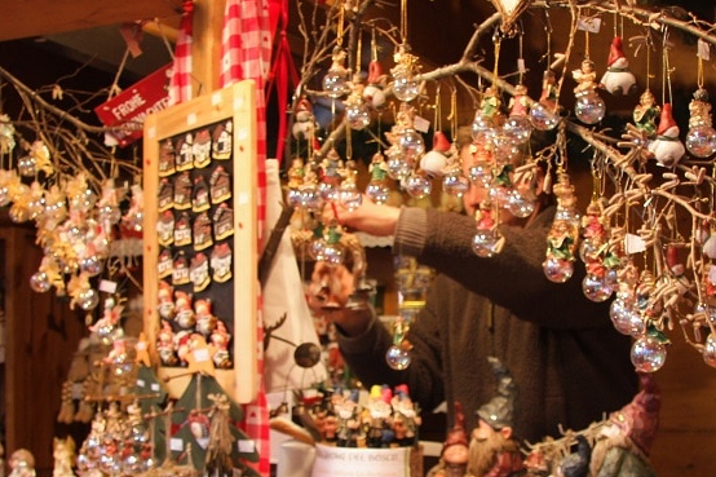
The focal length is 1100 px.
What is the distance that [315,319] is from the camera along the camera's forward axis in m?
3.15

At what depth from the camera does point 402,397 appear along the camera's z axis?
2.75 meters

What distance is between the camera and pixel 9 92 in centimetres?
470

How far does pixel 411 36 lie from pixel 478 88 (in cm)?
114

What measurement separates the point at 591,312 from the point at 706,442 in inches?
75.8

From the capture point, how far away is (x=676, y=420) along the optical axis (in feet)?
14.8

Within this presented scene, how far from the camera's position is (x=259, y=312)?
2.68 m

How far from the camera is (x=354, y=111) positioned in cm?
245

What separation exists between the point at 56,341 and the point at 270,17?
304 centimetres

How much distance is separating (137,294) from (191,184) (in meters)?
2.73

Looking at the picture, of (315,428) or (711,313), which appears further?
(315,428)

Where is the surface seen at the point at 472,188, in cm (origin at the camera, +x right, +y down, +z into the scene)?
(28, -12, 267)

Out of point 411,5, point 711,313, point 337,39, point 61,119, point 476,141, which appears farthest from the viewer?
point 61,119

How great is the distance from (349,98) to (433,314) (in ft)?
3.35

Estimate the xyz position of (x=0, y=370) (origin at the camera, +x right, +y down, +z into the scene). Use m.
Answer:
(-1.80, 0.67, 5.65)

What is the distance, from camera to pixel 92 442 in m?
2.86

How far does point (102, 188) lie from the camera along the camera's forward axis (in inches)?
149

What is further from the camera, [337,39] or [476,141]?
[337,39]

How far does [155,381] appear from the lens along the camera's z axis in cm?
284

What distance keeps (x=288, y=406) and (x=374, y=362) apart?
0.90 ft

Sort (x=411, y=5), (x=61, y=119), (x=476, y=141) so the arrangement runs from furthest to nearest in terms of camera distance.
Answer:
(x=61, y=119) > (x=411, y=5) > (x=476, y=141)

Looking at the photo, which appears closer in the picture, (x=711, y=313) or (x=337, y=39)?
(x=711, y=313)

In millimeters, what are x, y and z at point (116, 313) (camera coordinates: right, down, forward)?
(-657, 208, 3043)
